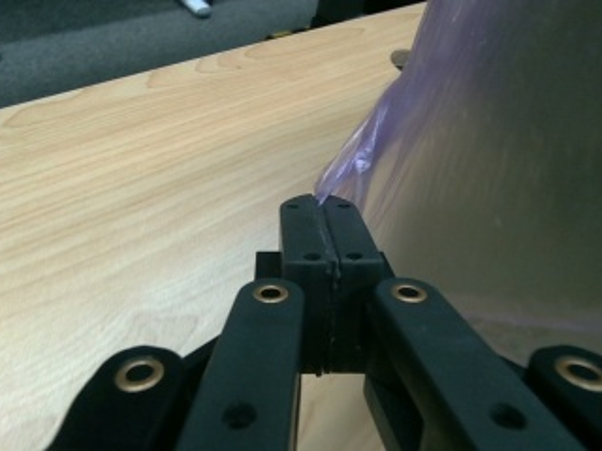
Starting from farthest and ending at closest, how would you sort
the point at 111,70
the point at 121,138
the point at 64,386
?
1. the point at 111,70
2. the point at 121,138
3. the point at 64,386

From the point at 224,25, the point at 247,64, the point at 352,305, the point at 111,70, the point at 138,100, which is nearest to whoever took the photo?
the point at 352,305

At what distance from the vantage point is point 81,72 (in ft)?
4.12

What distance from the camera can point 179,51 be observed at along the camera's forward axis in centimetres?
143.1

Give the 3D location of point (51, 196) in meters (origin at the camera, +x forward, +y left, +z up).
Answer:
(0.210, 0.132, 0.015)

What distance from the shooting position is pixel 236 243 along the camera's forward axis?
21.7 centimetres

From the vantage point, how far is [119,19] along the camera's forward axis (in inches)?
58.00

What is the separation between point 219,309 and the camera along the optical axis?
0.632 ft

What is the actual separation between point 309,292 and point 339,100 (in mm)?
262

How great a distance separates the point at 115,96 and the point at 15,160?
7.8 cm

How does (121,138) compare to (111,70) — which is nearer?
(121,138)

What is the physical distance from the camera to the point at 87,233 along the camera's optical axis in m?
0.20

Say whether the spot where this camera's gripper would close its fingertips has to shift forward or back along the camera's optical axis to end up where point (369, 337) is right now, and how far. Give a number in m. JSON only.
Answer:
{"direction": "back", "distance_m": 0.031}

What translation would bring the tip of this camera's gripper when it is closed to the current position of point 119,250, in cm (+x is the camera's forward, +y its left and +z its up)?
(8.5, 9.5, -0.5)

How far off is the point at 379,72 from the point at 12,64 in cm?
132.7

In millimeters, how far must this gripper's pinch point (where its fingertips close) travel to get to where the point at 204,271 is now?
105

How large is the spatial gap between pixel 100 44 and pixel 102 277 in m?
1.46

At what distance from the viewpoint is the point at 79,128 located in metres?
0.24

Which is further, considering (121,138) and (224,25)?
(224,25)

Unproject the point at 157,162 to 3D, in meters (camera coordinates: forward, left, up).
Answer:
(0.240, 0.086, 0.038)

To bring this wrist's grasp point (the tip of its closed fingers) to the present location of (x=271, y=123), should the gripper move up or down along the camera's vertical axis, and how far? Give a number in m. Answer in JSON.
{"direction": "up", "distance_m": 0.079}

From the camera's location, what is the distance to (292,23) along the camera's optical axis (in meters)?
1.73

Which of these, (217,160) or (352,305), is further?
(217,160)

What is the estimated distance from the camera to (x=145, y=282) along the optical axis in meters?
0.19

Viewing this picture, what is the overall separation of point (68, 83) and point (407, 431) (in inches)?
56.53

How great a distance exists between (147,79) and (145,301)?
0.18 meters

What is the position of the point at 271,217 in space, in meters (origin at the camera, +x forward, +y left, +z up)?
(0.234, 0.017, 0.005)
